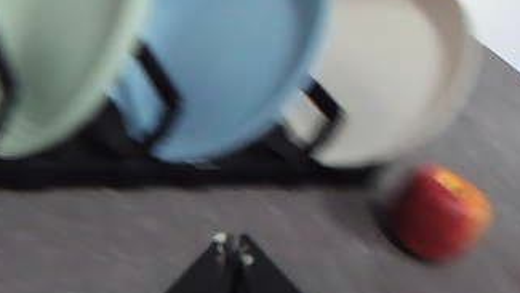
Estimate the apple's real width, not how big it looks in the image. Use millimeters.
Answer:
Roughly 67 mm.
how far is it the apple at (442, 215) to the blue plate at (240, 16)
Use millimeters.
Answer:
Roughly 219 mm in a straight line.
